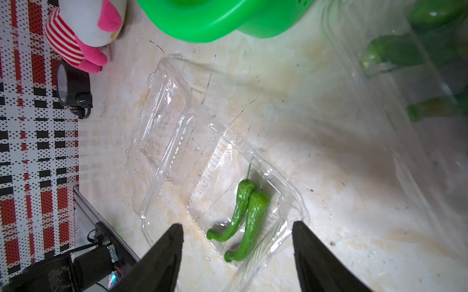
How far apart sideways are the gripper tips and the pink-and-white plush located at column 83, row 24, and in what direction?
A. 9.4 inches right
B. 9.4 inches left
B.
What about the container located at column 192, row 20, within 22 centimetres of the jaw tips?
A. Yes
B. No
A.
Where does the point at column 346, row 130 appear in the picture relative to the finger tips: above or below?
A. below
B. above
B.
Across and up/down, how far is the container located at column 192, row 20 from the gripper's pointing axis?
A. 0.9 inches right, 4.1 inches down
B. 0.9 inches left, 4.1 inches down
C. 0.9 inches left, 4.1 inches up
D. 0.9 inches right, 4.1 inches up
C.
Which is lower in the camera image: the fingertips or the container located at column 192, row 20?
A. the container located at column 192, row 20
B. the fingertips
B.
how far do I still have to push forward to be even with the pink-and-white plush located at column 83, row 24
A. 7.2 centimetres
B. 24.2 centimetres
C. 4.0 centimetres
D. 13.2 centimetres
B.
